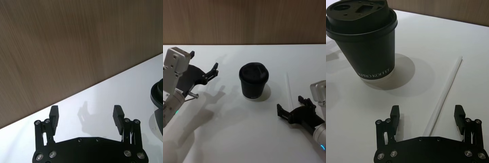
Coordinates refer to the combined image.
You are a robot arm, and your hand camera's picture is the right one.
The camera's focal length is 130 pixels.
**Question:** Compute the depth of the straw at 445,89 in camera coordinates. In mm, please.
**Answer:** About 212 mm

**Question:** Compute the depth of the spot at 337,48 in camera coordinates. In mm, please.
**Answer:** About 300 mm

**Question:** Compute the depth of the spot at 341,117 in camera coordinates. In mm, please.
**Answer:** About 189 mm

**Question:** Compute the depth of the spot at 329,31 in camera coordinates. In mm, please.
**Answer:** About 154 mm

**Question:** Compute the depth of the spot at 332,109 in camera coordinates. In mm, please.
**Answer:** About 198 mm

